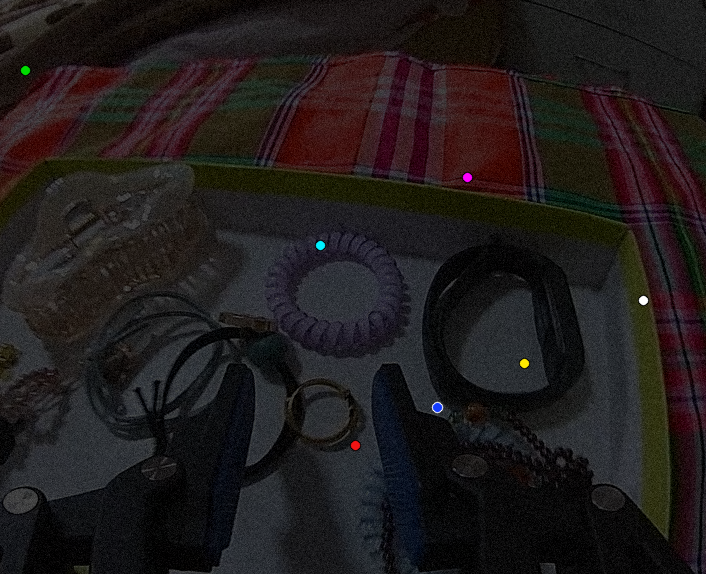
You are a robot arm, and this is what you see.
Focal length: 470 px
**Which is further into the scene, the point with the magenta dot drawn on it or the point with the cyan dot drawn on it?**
The point with the magenta dot drawn on it is more distant.

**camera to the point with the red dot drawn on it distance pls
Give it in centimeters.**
13.9 cm.

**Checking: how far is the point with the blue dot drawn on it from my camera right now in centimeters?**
I'd estimate 14.5 cm.

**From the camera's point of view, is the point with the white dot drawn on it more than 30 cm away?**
no

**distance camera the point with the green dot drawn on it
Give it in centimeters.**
Its depth is about 37.6 cm.

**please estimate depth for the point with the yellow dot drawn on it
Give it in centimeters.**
Approximately 15.4 cm.

